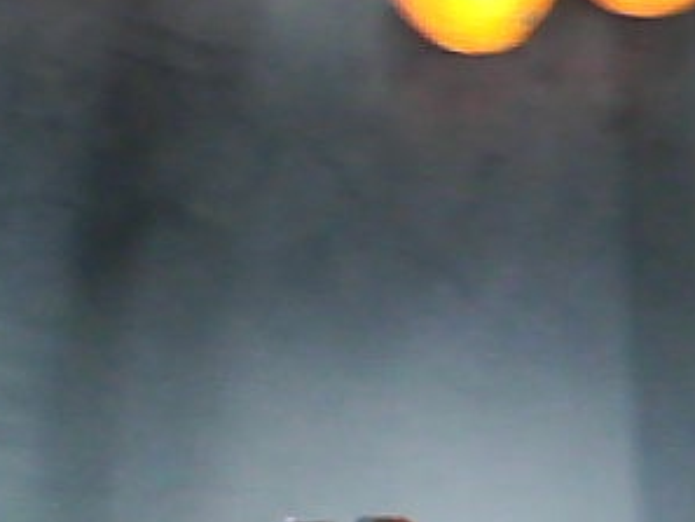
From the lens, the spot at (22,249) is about 20.7 inches away.
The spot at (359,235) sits 21.1 inches from the camera.
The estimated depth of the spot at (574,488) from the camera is 19.5 inches.
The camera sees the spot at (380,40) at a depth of 22.8 inches.
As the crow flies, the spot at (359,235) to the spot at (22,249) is 6.0 inches.
